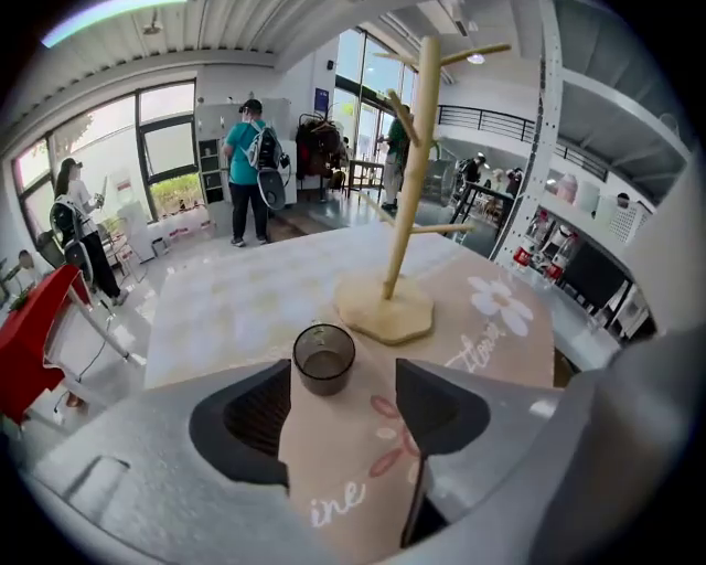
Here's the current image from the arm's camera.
Input: Estimate depth: the cup at pixel (324, 356).
Output: 17.7 cm
Input: I'd like the distance from the camera to the tree at pixel (413, 178).
Output: 15.0 cm
Input: which of the spot at pixel (470, 294) and the spot at pixel (352, 185) does the camera see from farther away
Output: The spot at pixel (352, 185)
